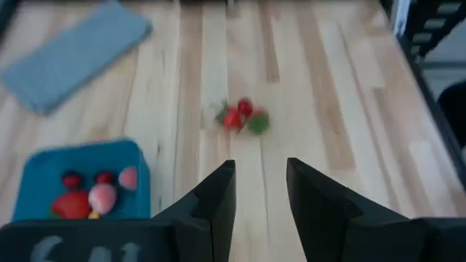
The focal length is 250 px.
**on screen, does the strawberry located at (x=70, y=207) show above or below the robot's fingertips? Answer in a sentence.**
In the camera image, the strawberry located at (x=70, y=207) is below the robot's fingertips.

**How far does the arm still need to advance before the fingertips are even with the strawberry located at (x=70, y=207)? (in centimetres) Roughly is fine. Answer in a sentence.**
The approach-axis offset between the TCP and the strawberry located at (x=70, y=207) is 14 centimetres.

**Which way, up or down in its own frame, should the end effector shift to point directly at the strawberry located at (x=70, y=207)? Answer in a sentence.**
In the end effector's frame, the vertical direction toward the strawberry located at (x=70, y=207) is down.

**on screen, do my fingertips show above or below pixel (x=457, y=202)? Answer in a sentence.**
In the picture, the fingertips are above pixel (x=457, y=202).

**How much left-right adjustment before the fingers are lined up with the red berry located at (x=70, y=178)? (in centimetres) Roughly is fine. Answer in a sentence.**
I need to move sideways to line up with the red berry located at (x=70, y=178), and the move is 22 centimetres left.

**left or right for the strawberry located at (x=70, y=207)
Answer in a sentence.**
Relative to the gripper, the strawberry located at (x=70, y=207) is on the left.

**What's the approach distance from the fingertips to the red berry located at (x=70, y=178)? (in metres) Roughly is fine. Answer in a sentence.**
The along-axis distance from the fingertips to the red berry located at (x=70, y=178) works out to 0.17 metres.

